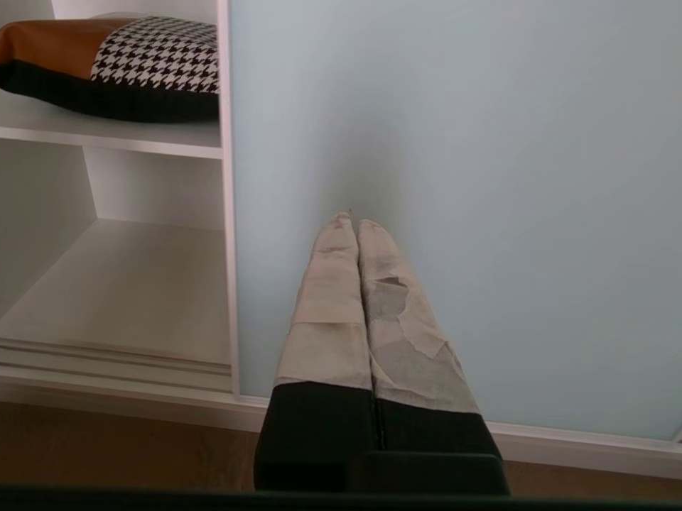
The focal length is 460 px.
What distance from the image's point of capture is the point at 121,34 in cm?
66.2

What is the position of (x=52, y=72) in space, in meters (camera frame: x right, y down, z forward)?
(-0.428, -0.271, 0.637)

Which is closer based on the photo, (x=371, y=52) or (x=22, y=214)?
(x=371, y=52)

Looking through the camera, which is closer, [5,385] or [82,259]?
[5,385]

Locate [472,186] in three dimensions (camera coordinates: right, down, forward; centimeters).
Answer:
(16.0, -8.6, 58.2)

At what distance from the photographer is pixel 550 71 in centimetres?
50.6

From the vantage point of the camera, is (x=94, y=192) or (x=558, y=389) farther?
(x=94, y=192)

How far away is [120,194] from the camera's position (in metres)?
1.184

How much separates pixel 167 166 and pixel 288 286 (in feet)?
2.155

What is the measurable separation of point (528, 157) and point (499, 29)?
0.152 metres

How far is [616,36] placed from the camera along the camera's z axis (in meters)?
0.488

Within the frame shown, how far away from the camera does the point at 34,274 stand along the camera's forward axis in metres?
0.975

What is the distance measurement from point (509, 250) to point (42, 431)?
0.855m

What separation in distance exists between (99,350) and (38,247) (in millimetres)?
321

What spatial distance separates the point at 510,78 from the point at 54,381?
0.878 meters

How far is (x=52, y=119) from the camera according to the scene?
67.1cm

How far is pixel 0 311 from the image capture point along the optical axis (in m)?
0.883

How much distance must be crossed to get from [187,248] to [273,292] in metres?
0.570

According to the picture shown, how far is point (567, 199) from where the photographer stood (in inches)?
23.34

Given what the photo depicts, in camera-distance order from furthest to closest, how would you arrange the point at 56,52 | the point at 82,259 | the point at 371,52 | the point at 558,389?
the point at 82,259, the point at 558,389, the point at 56,52, the point at 371,52

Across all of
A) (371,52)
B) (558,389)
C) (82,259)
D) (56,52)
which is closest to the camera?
(371,52)

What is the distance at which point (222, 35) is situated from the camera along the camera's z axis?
0.483 m

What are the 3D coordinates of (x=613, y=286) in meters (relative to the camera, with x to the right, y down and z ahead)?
(0.383, 0.044, 0.672)
